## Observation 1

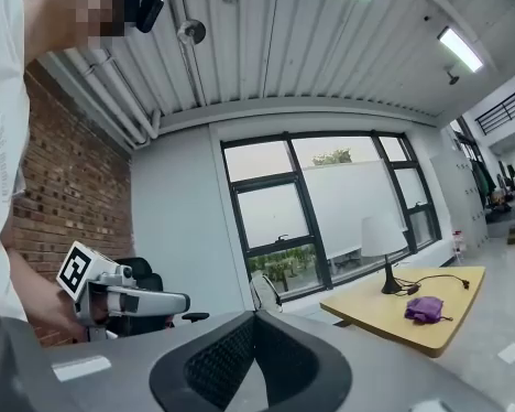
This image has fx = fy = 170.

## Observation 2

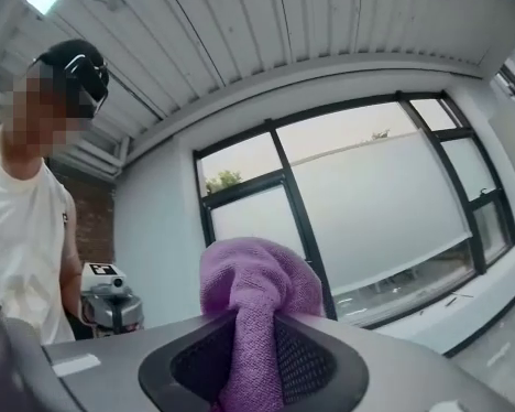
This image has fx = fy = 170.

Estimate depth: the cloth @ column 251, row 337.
7 centimetres
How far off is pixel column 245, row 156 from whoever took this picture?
179 centimetres
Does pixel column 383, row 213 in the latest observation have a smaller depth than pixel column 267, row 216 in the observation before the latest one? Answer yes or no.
yes
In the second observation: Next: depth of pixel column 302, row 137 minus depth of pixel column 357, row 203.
36 centimetres
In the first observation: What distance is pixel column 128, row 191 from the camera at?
164 centimetres
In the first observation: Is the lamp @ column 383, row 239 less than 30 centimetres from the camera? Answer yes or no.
no
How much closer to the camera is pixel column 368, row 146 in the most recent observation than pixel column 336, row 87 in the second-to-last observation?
51 centimetres
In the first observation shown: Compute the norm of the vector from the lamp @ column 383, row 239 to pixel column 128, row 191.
228 centimetres
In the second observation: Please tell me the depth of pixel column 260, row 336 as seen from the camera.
8 centimetres
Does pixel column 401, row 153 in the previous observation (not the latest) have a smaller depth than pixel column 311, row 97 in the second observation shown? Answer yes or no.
no
